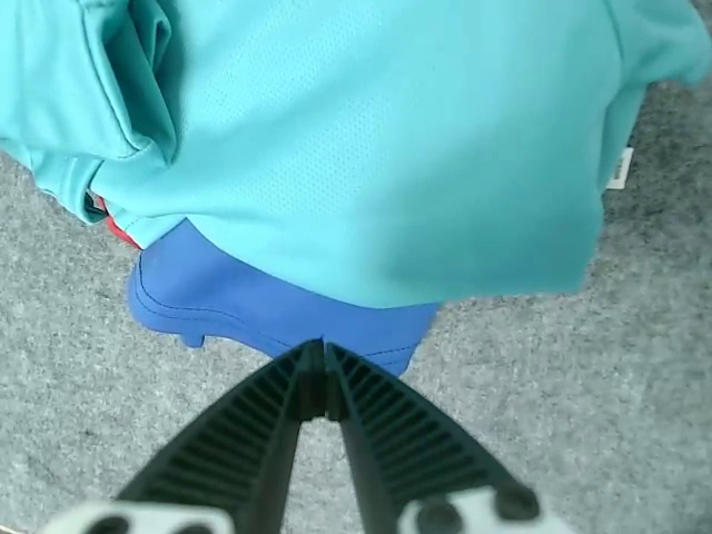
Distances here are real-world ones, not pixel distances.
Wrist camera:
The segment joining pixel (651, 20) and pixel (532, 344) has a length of 5.4 inches.
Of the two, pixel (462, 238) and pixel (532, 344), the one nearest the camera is pixel (462, 238).
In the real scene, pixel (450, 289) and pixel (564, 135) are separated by 2.2 inches, point to point.
